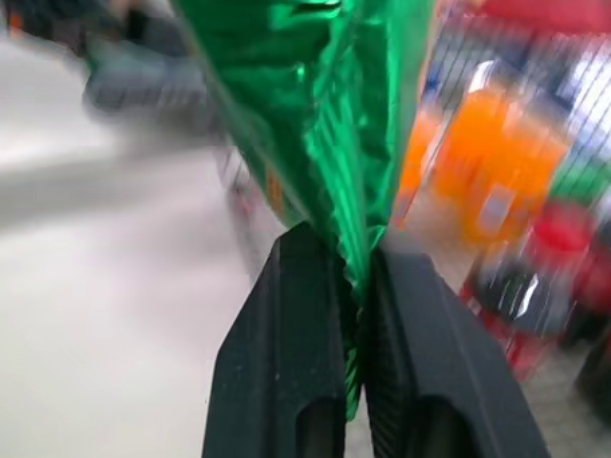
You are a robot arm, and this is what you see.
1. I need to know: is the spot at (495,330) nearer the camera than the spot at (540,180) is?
yes
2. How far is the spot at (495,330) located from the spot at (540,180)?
0.211 m
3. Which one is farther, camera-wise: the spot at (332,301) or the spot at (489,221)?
the spot at (489,221)
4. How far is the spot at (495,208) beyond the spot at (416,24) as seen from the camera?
0.381 m
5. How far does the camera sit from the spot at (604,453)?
0.372 m
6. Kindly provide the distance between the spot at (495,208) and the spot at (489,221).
0.013 m
